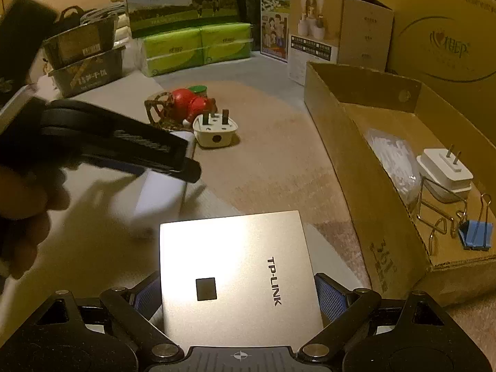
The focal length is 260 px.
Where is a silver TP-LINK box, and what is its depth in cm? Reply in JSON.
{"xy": [237, 279], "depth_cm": 11.7}
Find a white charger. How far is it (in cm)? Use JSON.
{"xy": [446, 172], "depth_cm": 20.1}
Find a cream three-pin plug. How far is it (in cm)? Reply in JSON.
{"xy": [216, 129], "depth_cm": 26.5}
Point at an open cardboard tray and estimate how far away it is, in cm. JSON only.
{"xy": [354, 169], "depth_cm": 18.6}
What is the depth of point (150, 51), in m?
0.448
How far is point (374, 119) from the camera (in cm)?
32.6
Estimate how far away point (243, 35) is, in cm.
51.7
